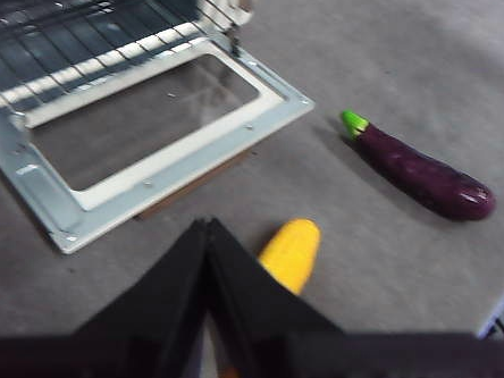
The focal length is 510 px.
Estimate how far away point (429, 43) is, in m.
0.726
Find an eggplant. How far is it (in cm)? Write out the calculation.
Location: (443, 189)
Endpoints: (401, 189), (421, 154)
Size in pixels = √((421 - 401)² + (189 - 154)²) = 40 px
Actual size ≈ 4.1 cm
Depth = focal length · actual size / size in pixels = 510 · 4.1 / 40 = 52.3 cm
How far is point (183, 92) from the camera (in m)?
0.586
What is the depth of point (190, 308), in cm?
9.6
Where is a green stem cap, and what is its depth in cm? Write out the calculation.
Location: (354, 123)
Endpoints: (342, 112), (362, 132)
Size in pixels = √((362 - 342)² + (132 - 112)²) = 28 px
Actual size ≈ 3.0 cm
Depth = focal length · actual size / size in pixels = 510 · 3.0 / 28 = 54.6 cm
